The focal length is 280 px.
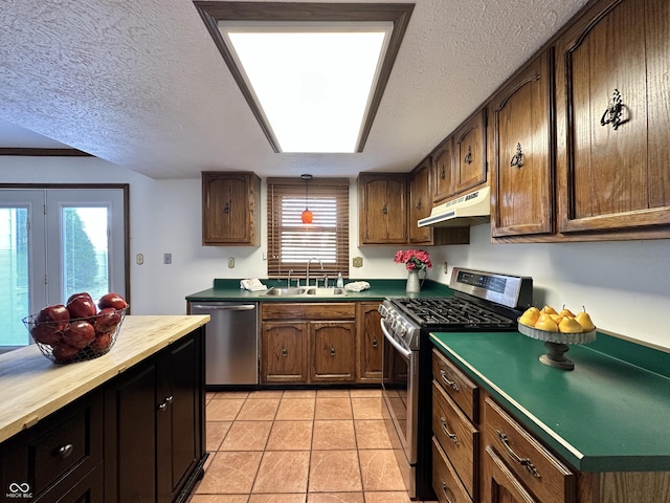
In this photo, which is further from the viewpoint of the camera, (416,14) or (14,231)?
(14,231)

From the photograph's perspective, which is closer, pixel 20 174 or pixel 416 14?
pixel 416 14

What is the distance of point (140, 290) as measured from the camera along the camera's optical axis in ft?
10.5

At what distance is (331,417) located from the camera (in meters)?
2.22

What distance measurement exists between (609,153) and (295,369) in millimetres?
2593

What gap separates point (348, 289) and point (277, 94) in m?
2.06

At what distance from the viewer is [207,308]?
258cm

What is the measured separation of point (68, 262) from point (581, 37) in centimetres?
448

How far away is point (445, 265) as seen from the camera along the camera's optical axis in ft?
9.35

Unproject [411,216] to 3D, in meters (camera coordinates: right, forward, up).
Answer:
(0.80, 2.89, 0.36)

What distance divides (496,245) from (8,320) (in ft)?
16.3

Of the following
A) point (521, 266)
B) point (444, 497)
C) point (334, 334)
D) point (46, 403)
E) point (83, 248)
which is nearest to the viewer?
point (46, 403)

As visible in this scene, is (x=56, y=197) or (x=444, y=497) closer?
(x=444, y=497)

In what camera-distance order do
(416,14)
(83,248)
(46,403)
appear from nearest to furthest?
(46,403), (416,14), (83,248)

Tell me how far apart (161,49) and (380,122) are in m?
1.16

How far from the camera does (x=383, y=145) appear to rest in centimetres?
214

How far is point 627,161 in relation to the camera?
80 centimetres

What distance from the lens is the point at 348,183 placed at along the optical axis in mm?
3197

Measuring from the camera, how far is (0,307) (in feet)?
10.1

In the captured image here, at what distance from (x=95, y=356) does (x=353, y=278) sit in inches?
96.6

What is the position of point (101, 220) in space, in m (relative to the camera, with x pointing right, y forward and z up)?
(-2.65, 3.16, 0.35)

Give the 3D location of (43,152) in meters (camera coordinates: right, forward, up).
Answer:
(-3.23, 3.10, 1.10)

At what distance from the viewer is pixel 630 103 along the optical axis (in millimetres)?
795
